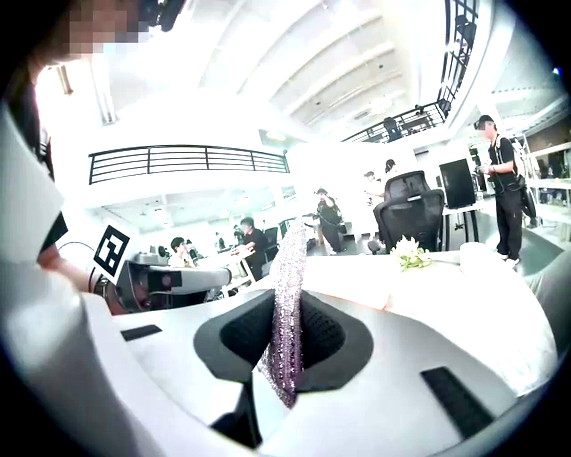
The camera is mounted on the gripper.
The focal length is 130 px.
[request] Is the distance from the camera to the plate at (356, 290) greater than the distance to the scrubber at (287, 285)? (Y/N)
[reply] Y.
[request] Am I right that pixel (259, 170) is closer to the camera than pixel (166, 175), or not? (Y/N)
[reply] N.
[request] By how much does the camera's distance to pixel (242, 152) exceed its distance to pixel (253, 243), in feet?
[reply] 5.1 ft.
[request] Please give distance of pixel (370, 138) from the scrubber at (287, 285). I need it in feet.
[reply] 20.6 ft.
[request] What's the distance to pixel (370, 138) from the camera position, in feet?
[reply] 14.0 ft.
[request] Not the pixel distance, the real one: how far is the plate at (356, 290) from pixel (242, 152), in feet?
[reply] 15.7 ft.
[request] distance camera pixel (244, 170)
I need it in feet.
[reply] 13.0 ft.
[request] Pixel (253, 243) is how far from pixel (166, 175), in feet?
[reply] 8.8 ft.
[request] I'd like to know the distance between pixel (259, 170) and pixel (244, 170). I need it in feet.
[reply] 2.0 ft.
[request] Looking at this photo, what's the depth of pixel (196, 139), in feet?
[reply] 10.1 ft.
